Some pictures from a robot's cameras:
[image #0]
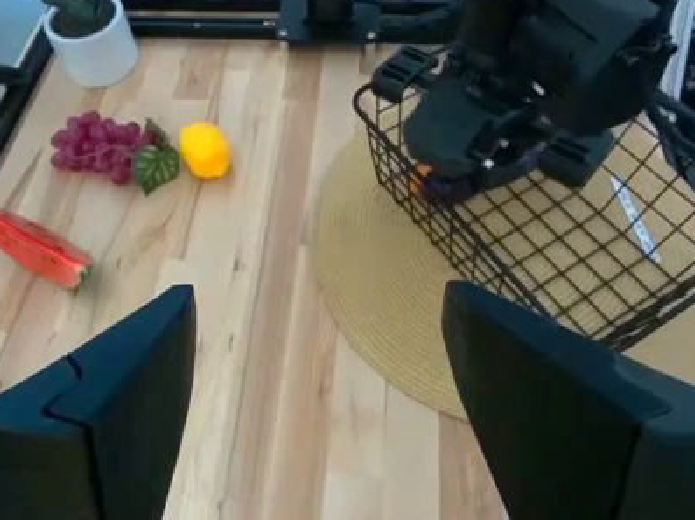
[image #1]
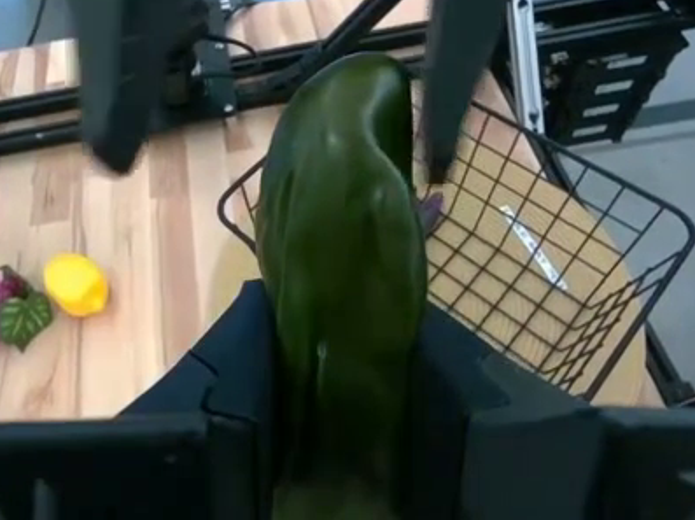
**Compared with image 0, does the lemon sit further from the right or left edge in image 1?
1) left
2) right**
2

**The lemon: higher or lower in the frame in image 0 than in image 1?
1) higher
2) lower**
1

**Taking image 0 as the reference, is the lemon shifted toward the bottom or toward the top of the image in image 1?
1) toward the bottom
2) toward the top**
1

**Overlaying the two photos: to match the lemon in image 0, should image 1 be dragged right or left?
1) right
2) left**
1

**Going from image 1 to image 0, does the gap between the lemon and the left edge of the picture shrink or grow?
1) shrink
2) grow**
2

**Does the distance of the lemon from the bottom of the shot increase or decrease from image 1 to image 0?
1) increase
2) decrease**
1

